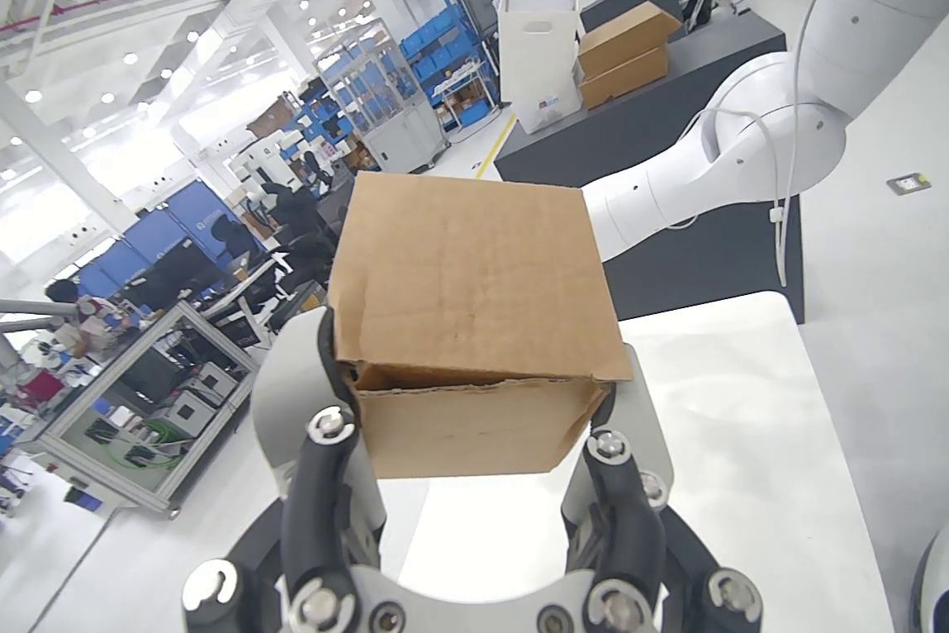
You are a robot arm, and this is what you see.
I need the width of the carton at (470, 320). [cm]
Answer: 7.8 cm
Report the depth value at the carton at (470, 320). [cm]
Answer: 10.7 cm
